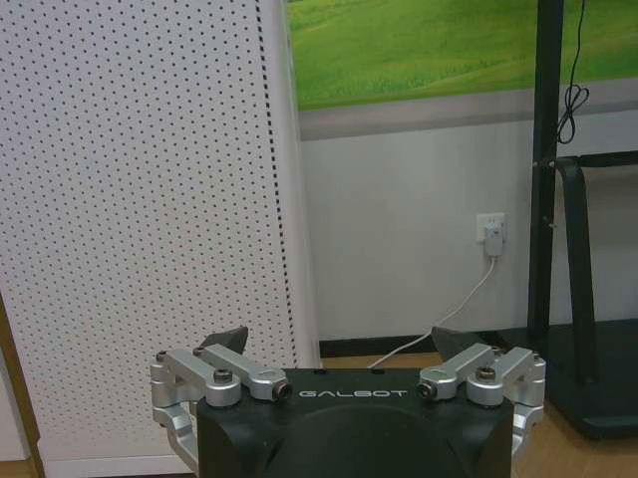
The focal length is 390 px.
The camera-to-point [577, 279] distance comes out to 88.5 centimetres.
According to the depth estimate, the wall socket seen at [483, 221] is 116.0 centimetres from the camera.
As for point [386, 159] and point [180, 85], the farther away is point [386, 159].
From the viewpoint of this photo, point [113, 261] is 68.4 centimetres away.
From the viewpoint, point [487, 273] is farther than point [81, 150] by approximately 55.5 centimetres.
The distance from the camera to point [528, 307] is 111.4 centimetres.
